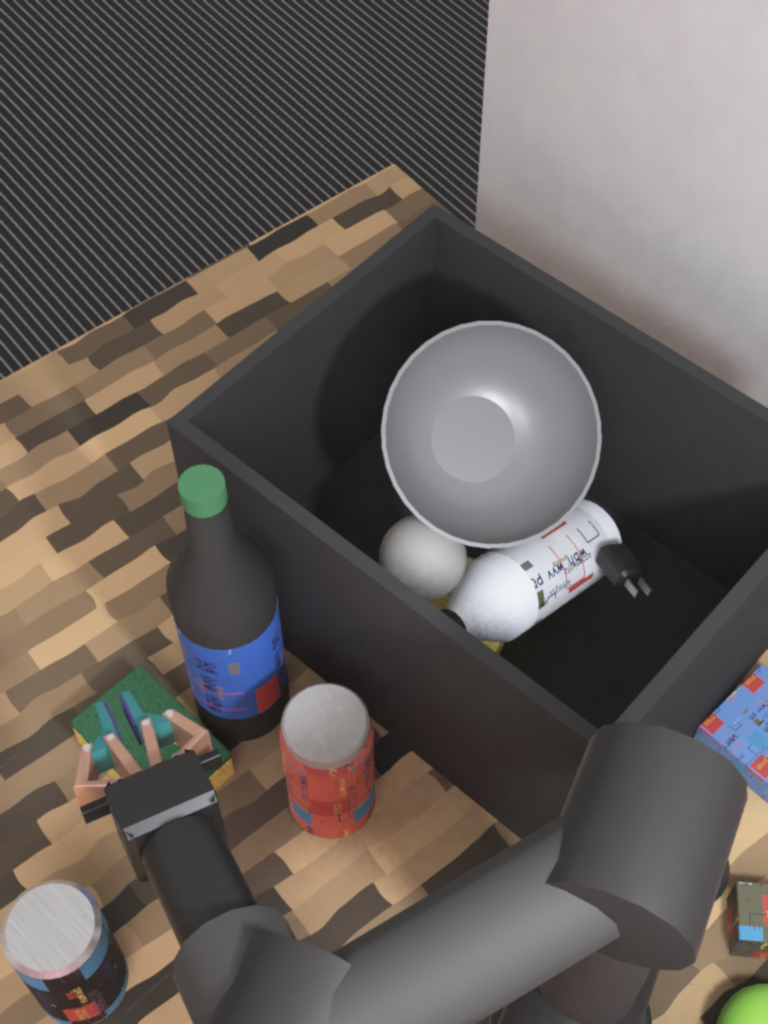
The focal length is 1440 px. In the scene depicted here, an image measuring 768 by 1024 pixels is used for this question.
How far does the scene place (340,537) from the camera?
0.99 m

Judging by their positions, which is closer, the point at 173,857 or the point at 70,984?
the point at 173,857

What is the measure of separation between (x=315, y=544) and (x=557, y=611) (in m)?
0.29

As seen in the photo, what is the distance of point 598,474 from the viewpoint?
1.24 meters

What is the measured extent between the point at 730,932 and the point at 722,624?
253mm

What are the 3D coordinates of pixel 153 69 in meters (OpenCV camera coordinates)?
(-0.419, -0.804, 2.615)

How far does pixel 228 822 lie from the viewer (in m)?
1.11

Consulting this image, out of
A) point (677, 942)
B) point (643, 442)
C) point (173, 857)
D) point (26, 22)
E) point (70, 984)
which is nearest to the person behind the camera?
point (677, 942)

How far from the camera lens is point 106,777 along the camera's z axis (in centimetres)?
113.0

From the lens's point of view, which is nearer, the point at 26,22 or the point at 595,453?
the point at 595,453

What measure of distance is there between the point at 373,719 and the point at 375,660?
0.10m

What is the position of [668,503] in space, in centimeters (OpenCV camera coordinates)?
(23.7, -0.7, 119.8)

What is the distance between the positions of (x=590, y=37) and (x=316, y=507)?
522mm

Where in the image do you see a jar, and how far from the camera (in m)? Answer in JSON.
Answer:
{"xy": [328, 760], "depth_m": 0.985}

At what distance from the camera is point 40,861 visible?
1.09 metres

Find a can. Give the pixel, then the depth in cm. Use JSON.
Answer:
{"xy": [65, 952], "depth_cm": 93.0}

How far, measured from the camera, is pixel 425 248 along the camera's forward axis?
3.879 ft

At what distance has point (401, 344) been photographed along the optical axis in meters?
1.25

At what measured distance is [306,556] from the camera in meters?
1.03
